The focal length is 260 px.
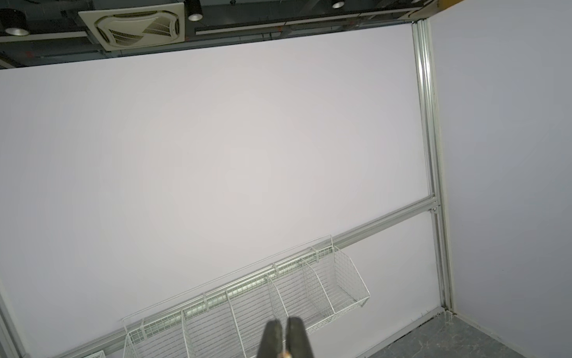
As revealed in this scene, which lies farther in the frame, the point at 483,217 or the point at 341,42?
the point at 483,217

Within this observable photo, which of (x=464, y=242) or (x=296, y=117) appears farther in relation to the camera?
(x=464, y=242)

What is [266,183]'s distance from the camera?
0.708 metres

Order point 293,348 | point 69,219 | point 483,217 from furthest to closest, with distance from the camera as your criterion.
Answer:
point 483,217
point 69,219
point 293,348

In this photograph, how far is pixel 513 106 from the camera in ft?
2.285

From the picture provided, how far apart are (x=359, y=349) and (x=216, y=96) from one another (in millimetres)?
864

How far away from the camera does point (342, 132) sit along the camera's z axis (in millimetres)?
789

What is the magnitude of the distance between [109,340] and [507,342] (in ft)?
3.592

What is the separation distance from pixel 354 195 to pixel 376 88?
1.034 ft

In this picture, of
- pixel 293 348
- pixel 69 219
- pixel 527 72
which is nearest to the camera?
pixel 293 348

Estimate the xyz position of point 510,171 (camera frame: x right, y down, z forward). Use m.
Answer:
(0.612, -0.018, 0.735)

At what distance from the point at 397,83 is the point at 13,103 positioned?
0.963 metres

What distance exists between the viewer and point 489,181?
2.591ft

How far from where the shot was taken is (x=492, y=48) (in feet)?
2.334

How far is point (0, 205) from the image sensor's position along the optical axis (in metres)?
0.499

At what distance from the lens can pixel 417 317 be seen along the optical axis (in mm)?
975

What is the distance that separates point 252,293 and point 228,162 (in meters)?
0.339

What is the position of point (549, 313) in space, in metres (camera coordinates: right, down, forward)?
(0.714, 0.342, 0.725)

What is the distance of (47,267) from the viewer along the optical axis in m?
0.535

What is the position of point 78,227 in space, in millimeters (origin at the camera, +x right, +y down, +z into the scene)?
(-446, 97, 551)

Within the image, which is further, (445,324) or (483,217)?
(445,324)

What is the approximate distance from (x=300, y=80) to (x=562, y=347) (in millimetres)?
971

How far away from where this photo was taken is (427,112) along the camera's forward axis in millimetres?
893
